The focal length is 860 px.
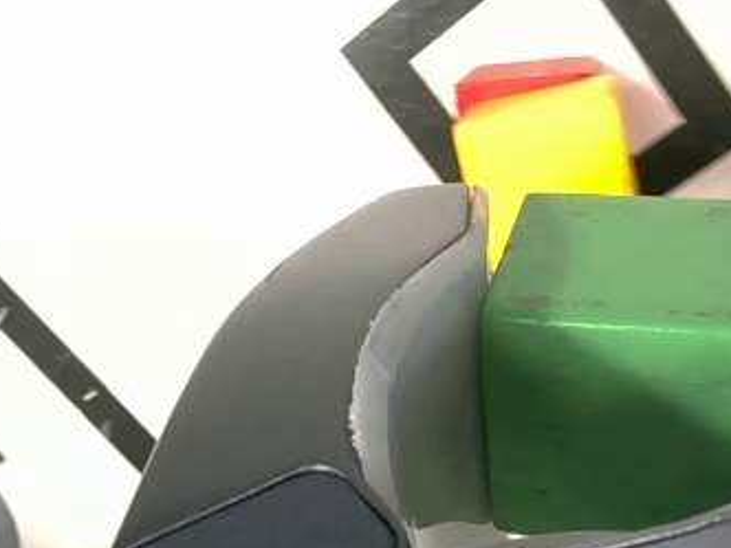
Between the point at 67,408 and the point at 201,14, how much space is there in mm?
180

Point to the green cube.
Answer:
(646, 357)

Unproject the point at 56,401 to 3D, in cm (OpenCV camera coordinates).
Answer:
(-12.9, 5.4, 38.4)

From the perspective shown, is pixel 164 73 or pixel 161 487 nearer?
pixel 161 487

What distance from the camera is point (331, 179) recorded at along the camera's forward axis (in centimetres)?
31.4

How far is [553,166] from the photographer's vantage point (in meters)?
0.210

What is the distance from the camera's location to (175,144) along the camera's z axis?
1.068 feet

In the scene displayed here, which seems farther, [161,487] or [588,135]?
[588,135]

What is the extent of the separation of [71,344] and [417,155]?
169 millimetres

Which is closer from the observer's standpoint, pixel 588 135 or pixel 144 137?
pixel 588 135

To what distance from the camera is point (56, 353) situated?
37.4cm

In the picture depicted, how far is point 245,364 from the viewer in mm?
89

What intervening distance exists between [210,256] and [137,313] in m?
0.042

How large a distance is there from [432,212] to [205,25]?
0.732 ft

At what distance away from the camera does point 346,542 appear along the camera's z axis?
6.8 centimetres

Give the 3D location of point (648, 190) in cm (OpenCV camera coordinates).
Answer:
(9.6, -2.9, 28.4)

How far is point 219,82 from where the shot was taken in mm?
312

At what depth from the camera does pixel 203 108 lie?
1.041ft
